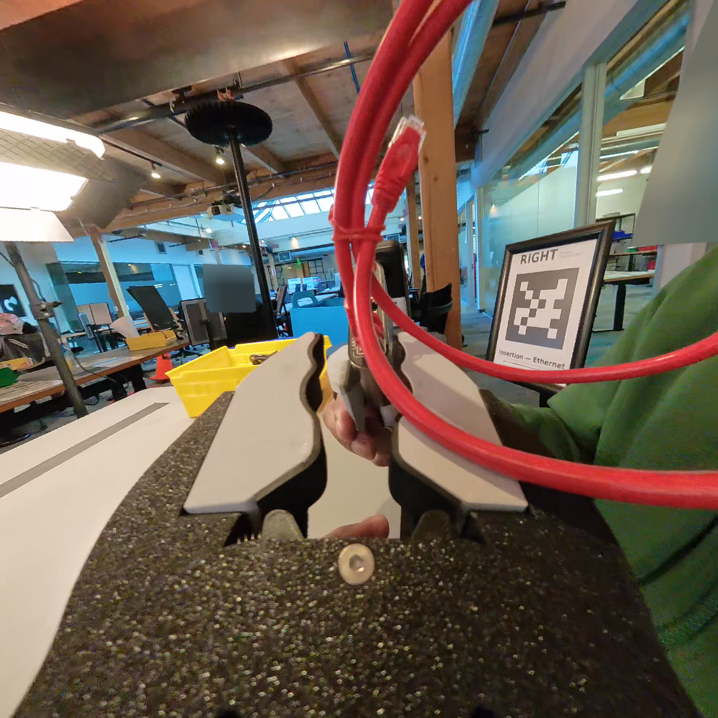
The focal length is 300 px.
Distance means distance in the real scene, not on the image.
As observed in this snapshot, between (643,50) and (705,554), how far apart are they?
4033mm

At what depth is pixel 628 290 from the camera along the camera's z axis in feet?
13.328

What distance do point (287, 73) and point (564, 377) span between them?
4.283 meters

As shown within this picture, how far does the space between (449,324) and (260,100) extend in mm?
4121

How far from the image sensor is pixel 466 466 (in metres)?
0.071

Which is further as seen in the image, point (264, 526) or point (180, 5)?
point (180, 5)

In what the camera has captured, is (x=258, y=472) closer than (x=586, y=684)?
No

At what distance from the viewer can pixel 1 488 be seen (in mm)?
453

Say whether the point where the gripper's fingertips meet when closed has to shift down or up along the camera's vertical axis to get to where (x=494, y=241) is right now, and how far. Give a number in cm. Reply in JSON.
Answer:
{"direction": "up", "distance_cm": 188.3}

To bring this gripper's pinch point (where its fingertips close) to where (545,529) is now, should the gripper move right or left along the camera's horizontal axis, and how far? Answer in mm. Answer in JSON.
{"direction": "right", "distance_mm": 36}

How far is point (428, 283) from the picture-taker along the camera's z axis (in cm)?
178.0

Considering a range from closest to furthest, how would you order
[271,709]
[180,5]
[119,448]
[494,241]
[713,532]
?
[271,709]
[713,532]
[119,448]
[180,5]
[494,241]

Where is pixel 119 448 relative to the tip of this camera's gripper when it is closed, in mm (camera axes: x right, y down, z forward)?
(-421, 167, 388)

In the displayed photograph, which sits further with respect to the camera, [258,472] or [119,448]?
[119,448]

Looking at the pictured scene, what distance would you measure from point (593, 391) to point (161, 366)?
4.927m

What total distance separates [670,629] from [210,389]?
63.3 cm

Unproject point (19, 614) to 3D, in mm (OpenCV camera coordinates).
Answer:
(-286, 216, 254)

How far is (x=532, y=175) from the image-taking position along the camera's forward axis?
139.73 inches

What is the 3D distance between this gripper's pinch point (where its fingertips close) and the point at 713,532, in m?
0.247

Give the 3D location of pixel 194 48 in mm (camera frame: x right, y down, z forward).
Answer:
(-1005, -1902, 1842)

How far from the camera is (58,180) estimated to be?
589 millimetres

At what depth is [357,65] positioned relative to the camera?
3.501 meters

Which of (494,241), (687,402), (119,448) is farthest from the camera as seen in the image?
(494,241)

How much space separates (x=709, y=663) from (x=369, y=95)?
303 millimetres

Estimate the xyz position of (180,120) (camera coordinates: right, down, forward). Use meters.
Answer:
(-2.366, -3.164, 3.991)

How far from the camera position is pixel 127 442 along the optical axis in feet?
1.812

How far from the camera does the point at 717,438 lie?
202mm
